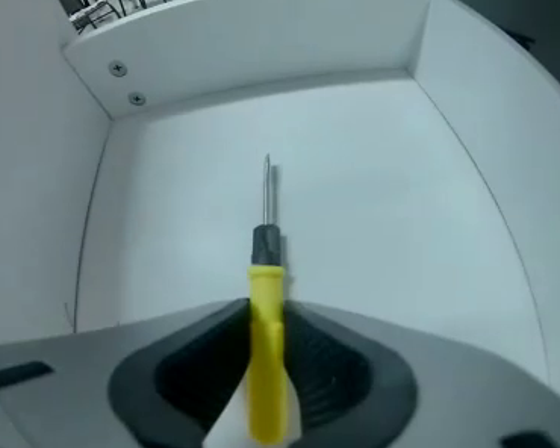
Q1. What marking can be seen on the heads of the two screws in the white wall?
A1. Cross-shaped slots

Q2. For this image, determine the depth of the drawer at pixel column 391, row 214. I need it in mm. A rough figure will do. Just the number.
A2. 127

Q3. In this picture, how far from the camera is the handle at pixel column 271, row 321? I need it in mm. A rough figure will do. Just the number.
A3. 111

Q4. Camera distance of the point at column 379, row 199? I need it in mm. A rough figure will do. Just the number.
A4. 129

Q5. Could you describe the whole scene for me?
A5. A gripper with two dark fingers is positioned around the yellow handle of a screwdriver, whose metal shaft points away from the camera. Below is a white, box-like space with raised sides, and two screws are visible on its far wall toward the left. Some dark shapes show beyond the edges at the top corners.

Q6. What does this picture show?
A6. It shows a gripper's dark fingers on either side of a yellow-handled screwdriver in a white, open box-like compartment.

